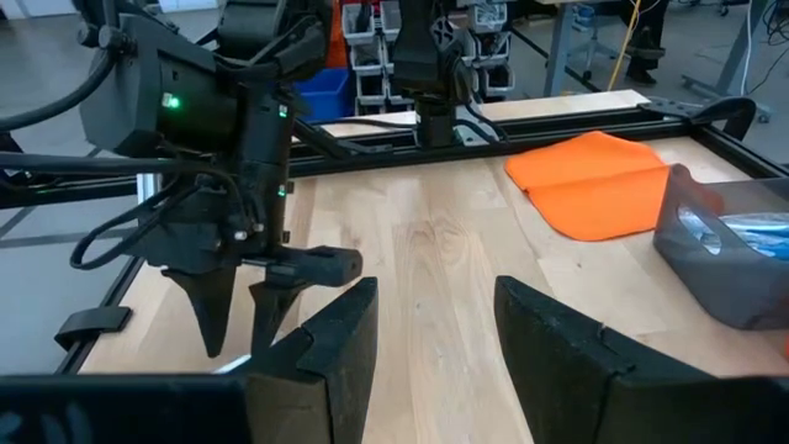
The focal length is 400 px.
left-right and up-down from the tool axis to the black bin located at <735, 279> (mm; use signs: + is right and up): (+253, -93)
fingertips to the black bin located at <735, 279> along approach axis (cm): 18
